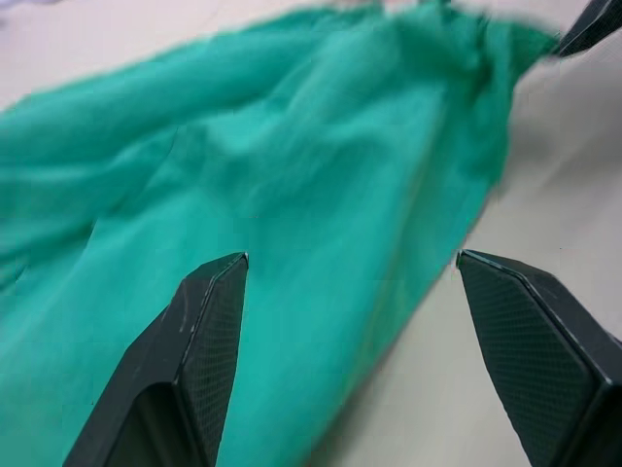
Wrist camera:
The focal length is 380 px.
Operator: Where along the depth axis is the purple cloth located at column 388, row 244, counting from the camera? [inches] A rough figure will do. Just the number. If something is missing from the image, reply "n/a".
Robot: n/a
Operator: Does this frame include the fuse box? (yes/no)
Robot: no
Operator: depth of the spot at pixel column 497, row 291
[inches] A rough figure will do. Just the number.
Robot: 3
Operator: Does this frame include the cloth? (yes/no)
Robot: yes
